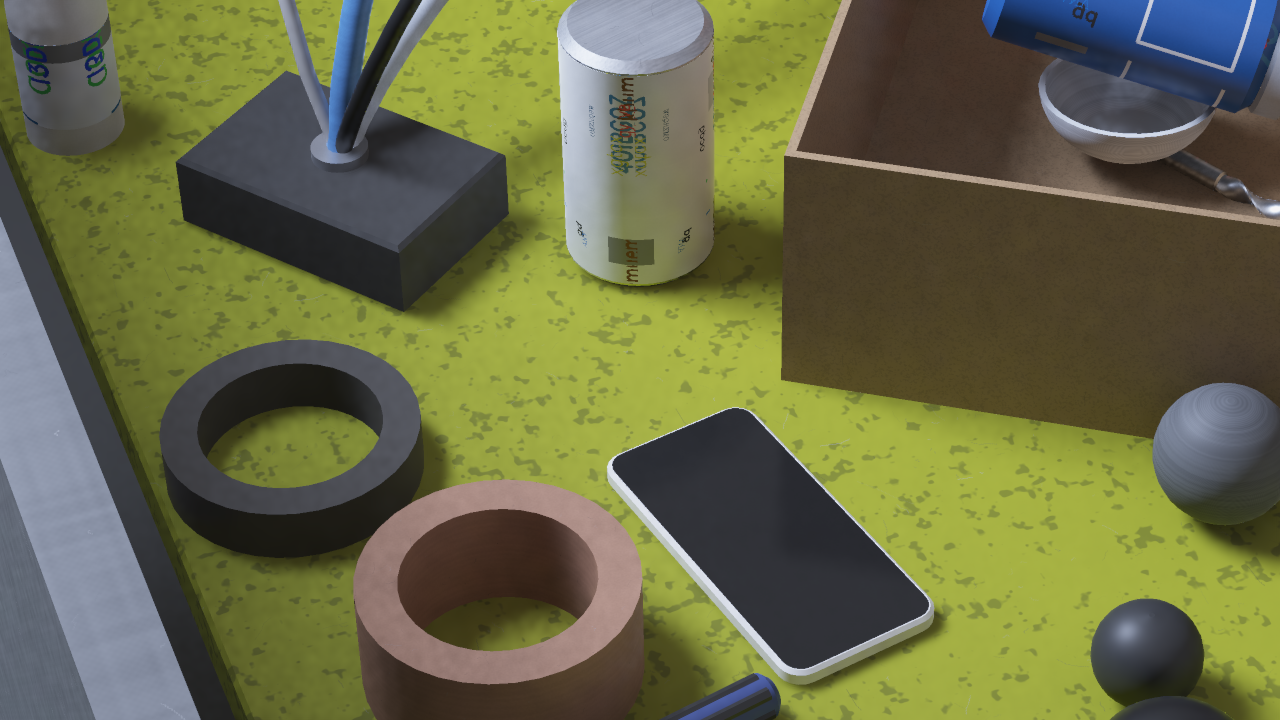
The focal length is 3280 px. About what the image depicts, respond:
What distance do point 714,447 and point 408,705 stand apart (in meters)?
0.197

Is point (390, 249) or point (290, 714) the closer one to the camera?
point (290, 714)

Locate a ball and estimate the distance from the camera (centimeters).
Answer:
[1220,453], 128.2 centimeters

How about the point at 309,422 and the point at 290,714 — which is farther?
the point at 309,422

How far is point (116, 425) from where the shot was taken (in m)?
1.413

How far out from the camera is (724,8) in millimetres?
1599

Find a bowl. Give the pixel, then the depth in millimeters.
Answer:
[1118,114], 1501 millimeters

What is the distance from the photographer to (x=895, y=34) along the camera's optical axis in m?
1.536

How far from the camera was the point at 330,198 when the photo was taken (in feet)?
4.694

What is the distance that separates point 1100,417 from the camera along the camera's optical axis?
4.459 feet

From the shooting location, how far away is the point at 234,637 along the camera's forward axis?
1.282m

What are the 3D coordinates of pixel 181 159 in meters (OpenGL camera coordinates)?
(-0.204, 0.089, -1.455)

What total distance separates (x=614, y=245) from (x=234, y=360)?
0.570ft

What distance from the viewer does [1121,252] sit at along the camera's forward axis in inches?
51.20

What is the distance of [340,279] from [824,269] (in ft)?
0.745

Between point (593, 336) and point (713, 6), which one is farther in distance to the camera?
point (713, 6)

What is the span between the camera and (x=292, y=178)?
1442mm

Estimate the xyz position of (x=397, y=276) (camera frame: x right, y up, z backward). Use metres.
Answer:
(-0.105, 0.036, -1.414)

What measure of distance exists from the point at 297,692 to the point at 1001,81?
1.606 ft
